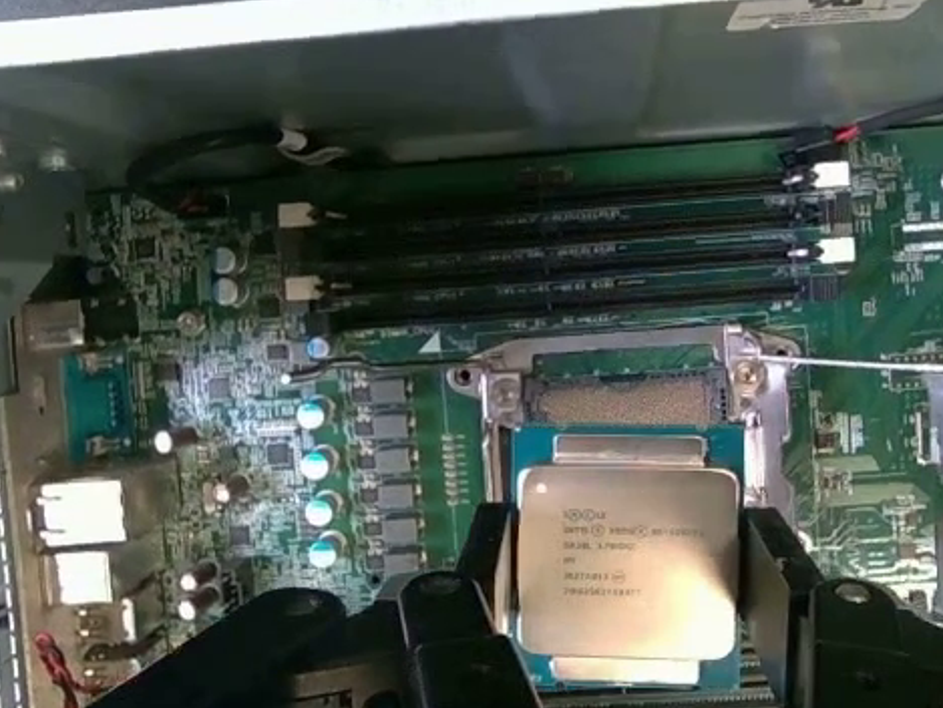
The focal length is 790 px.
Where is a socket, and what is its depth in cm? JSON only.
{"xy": [628, 401], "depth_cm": 22.8}
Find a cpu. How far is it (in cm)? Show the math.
Pixel: (622, 566)
Edges: (628, 431), (628, 682)
Size in pixels = 682 − 431 = 251 px
Real size ≈ 4.4 cm
Distance = focal length × real size ÷ size in pixels = 790 × 4.4 ÷ 251 = 13.8 cm
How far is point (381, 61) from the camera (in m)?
0.14
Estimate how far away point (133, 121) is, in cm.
16.5
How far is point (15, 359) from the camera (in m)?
0.21
